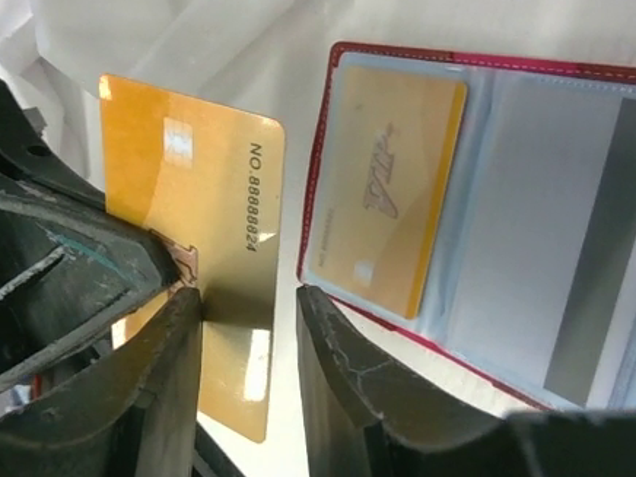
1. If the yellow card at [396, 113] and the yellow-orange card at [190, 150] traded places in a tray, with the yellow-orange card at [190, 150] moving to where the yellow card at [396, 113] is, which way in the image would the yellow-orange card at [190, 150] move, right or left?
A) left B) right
B) right
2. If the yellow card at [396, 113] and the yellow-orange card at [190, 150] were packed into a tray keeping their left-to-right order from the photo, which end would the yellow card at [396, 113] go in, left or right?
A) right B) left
A) right
